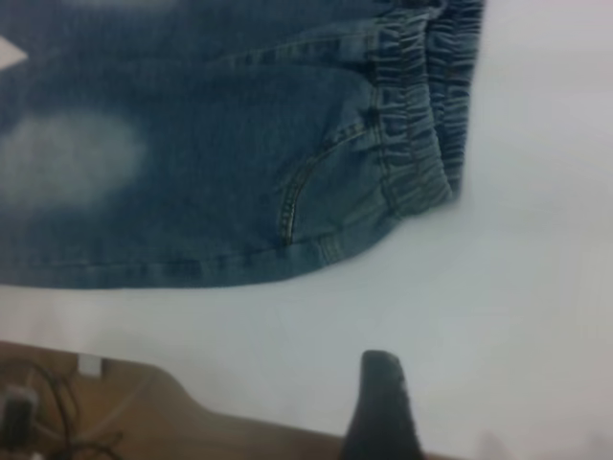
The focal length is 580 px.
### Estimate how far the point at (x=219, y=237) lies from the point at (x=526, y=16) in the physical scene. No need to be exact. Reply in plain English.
The direct distance between the point at (x=526, y=16) and the point at (x=219, y=237) works out to 283 mm.

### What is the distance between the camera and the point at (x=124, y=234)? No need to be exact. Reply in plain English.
Relative to the camera, the point at (x=124, y=234) sits at a depth of 465 mm.

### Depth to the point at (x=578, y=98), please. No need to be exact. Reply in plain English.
The distance from the camera to the point at (x=578, y=98) is 412 mm.

